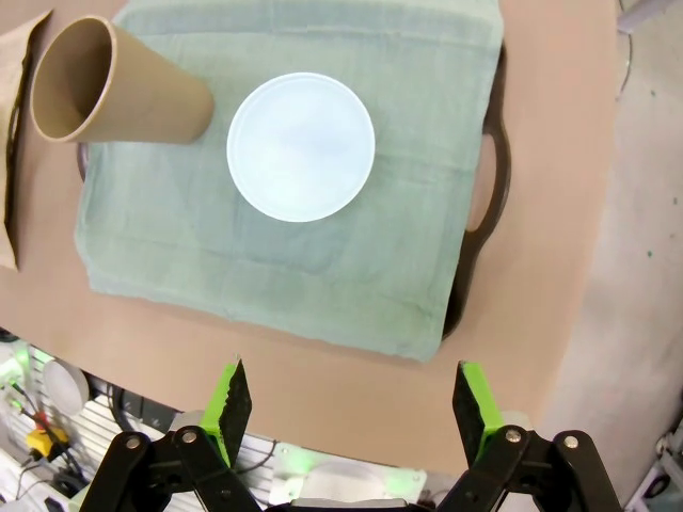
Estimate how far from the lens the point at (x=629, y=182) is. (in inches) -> 42.3 in
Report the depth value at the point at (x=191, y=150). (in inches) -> 13.6 in
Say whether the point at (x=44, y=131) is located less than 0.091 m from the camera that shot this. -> nope
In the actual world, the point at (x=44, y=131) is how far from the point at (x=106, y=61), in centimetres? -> 8.7 cm
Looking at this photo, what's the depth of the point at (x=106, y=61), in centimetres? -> 23.4 cm
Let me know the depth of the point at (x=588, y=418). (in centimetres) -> 124.7 cm
